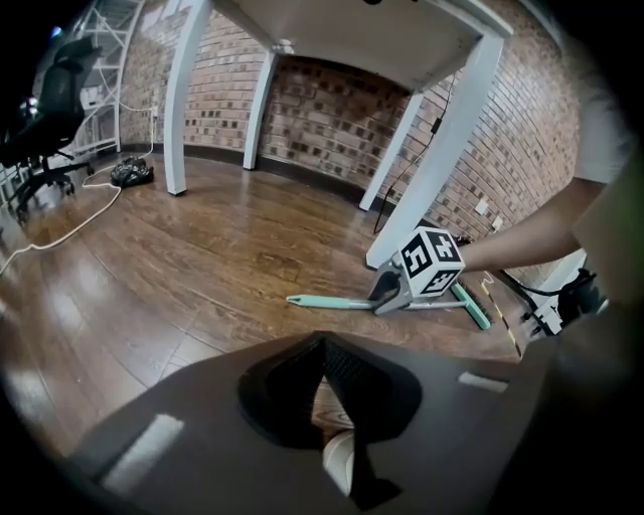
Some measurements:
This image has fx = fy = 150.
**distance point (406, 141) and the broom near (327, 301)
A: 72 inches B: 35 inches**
B

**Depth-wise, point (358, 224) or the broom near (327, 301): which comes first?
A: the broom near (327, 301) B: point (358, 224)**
A

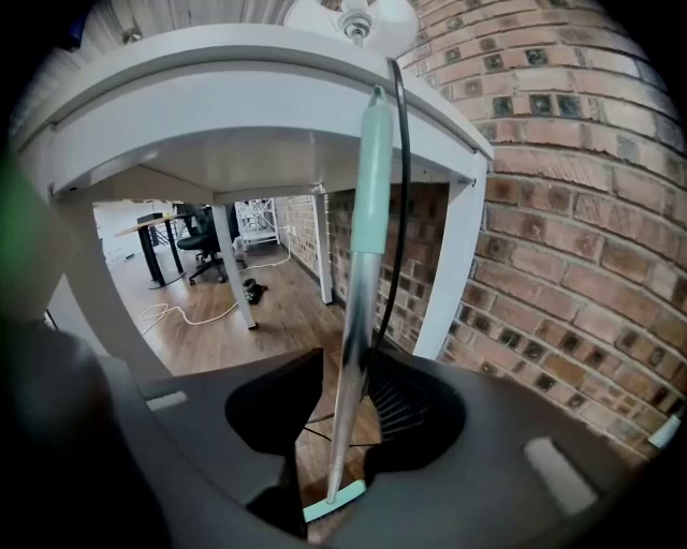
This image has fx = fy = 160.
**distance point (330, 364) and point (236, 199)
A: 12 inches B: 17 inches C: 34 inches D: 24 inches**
C

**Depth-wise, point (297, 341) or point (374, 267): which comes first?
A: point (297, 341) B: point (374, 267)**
B

